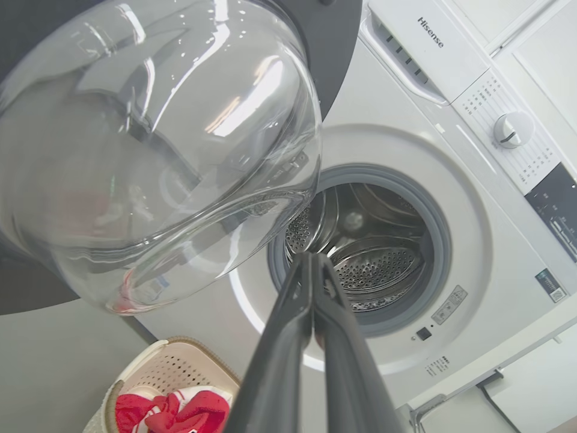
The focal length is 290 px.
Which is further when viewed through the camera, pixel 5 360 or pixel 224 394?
pixel 224 394

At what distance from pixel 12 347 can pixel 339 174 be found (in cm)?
56.0

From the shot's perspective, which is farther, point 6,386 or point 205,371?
point 205,371

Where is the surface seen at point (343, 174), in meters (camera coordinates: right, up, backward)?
(0.097, 0.072, -0.512)

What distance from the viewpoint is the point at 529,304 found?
0.455 meters

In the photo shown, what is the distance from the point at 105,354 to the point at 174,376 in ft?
0.419

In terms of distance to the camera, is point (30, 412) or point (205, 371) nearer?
point (30, 412)

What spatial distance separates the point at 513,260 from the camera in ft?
1.490

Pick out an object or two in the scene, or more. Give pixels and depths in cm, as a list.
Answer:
- washing machine [462, 252]: 48.0 cm

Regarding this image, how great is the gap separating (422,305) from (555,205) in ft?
0.888

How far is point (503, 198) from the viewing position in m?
0.448

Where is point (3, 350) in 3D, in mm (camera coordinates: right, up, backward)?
(-400, -187, -404)

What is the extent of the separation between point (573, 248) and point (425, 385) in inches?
13.76

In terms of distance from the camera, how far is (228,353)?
1.857 feet

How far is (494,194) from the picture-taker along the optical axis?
0.449 meters

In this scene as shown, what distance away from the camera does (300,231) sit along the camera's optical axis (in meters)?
0.582

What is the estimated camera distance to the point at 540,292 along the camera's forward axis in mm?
450

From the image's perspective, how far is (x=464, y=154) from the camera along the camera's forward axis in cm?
44.9
